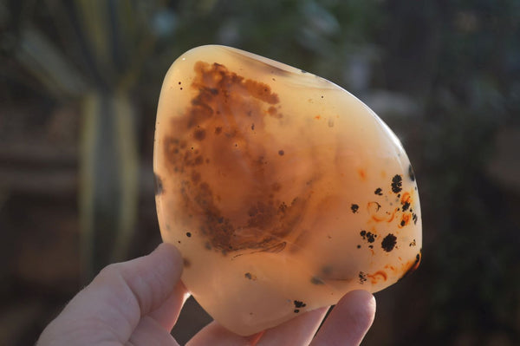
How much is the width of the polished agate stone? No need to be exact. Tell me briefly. Around 3 inches across.
